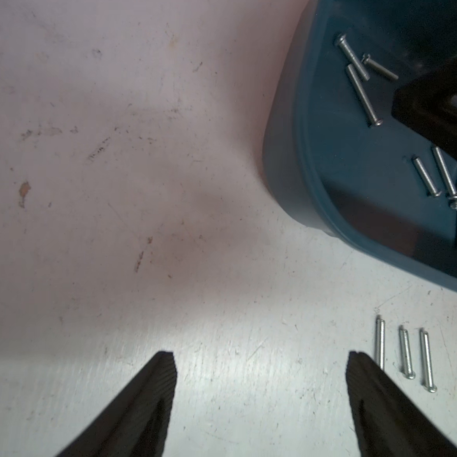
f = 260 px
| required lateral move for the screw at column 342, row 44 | right |
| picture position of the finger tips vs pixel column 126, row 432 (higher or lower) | higher |
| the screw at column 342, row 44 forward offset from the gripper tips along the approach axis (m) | 0.14 |
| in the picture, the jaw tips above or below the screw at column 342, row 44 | below |
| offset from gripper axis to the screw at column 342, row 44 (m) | right by 0.06, up by 0.11 |
